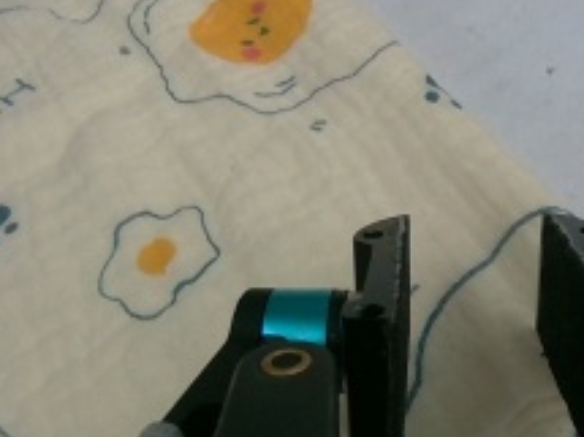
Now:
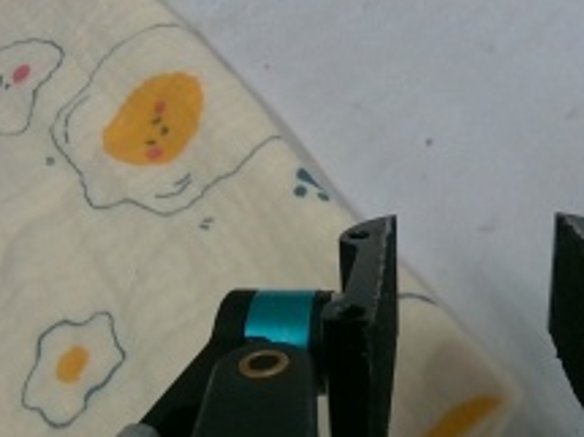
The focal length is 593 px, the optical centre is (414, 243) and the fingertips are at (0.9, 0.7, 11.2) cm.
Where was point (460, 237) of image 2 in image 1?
out of view
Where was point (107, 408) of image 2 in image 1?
[201, 303]
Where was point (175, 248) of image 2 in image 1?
[279, 147]
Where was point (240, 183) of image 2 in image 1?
[359, 86]
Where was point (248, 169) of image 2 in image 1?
[369, 72]
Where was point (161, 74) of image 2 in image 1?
out of view
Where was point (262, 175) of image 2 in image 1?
[386, 78]
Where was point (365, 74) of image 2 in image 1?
out of view
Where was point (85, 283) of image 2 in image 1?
[170, 176]
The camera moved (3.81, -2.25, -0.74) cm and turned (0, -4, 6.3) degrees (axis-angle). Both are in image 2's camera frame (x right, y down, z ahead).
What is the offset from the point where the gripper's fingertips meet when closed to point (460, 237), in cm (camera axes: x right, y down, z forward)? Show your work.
Match in image 1: out of view, so can't triangulate
Depth by eye ≈ 14.2 cm
Right of the camera = (x − centre x) × depth ÷ focal length = (460 − 414) × 14.2 ÷ 593 = 1.1 cm
Down from the camera = (y − centre y) × depth ÷ focal length = (237 − 243) × 14.2 ÷ 593 = -0.1 cm
From the fingertips = (right, down, depth) − fingertips = (1.1, -0.1, 14.2) − (0.9, 0.7, 11.2) = (0.2, -0.8, 3.0) cm
Between the fingers? no
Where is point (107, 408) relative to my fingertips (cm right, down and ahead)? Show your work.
Match in image 1: (201, 303)
Lens distortion: small
With the camera's turn undone = (201, 303) rotated by (0, 4, -6.3) degrees = (254, 322)
Disparity in x = 254 − 107 = 147 px
Pixels from centre = 254 − 414 = -160 px
Depth = (focal length × move right − pixels from centre × move ahead) ÷ disparity = (593 × 3.81 − (-160) × (-0.74)) ÷ 147 = (2259.33 − 118.4) ÷ 147 = 2140.93 ÷ 147 = 14.6 cm
Right of the camera = (x − centre x) × depth ÷ focal length = (107 − 414) × 14.6 ÷ 593 = -7.6 cm
Down from the camera = (y − centre y) × depth ÷ focal length = (408 − 243) × 14.6 ÷ 593 = 4.1 cm
From the fingertips = (right, down, depth) − fingertips = (-7.6, 4.1, 14.6) − (0.9, 0.7, 11.2) = (-8.5, 3.4, 3.4) cm
Between the fingers? no
